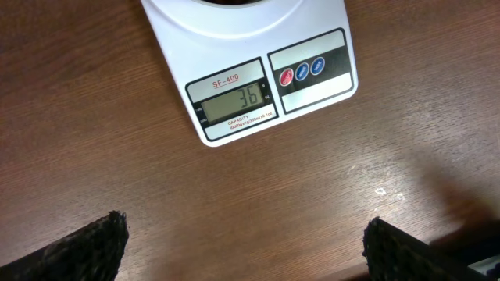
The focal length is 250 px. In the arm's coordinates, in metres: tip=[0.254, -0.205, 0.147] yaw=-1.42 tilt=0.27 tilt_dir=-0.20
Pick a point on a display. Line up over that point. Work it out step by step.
Display: at (240, 100)
Going straight down, the gripper lands at: (235, 142)
Gap right in the picture: about 0.004 m
Gap up in the picture: about 0.043 m
Picture right, in the arm's axes = (cos(yaw), sin(yaw)) = (cos(-1.42), sin(-1.42)) = (0.150, -0.989)
Picture up, in the arm's axes = (-sin(yaw), cos(yaw)) = (0.989, 0.150)
Move = gap right * picture right + gap up * picture up = 0.004 * (0.150, -0.989) + 0.043 * (0.989, 0.150) = (0.043, 0.002) m
New position = tip + move = (0.254, -0.205) + (0.043, 0.002) = (0.297, -0.203) m
Length of the move = sqrt(0.043^2 + 0.002^2) = 0.043 m
Lined up already (within 0.02 m)? 0.043 >= 0.02, so no
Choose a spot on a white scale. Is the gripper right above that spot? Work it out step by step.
White scale: at (259, 55)
Going straight down, the gripper lands at: (235, 142)
Gap right in the picture: about 0.020 m
Gap up in the picture: about 0.080 m
Picture right, in the arm's axes = (cos(yaw), sin(yaw)) = (cos(-1.42), sin(-1.42)) = (0.150, -0.989)
Picture up, in the arm's axes = (-sin(yaw), cos(yaw)) = (0.989, 0.150)
Move = gap right * picture right + gap up * picture up = 0.020 * (0.150, -0.989) + 0.080 * (0.989, 0.150) = (0.082, -0.008) m
New position = tip + move = (0.254, -0.205) + (0.082, -0.008) = (0.336, -0.213) m
Length of the move = sqrt(0.082^2 + (-0.008)^2) = 0.082 m
Lined up (within 0.02 m)? 0.082 >= 0.02, so no
